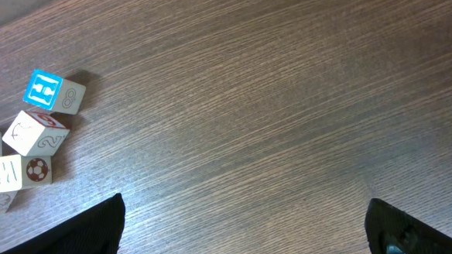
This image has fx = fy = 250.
> If the photo were read like a map with north at the top, which of the baseball block at 25,170 or the cube at 54,93 would be further north?
the cube
> If a vertical line through the gripper splits the frame and I delete the piece lacking the baseball block at 25,170, is it the left or right piece that gets deleted?
right
> Which side of centre, right or left, is the only one the baseball block at 25,170 is absent from?
right
